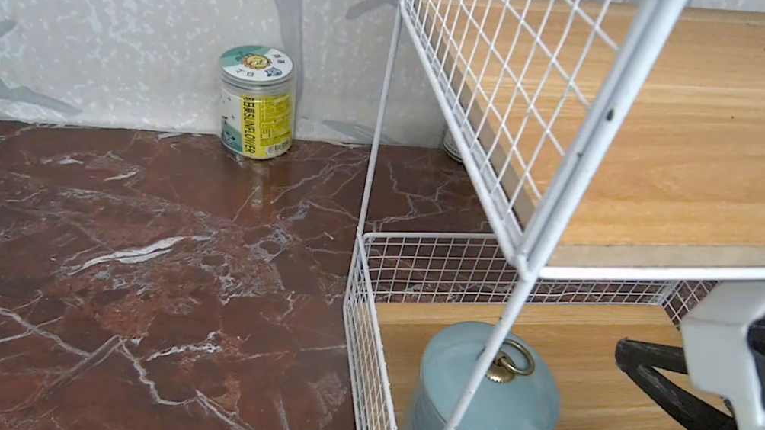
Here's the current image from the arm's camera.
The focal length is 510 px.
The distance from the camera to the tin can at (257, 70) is 525 millimetres.
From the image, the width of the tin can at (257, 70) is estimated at 76 millimetres.
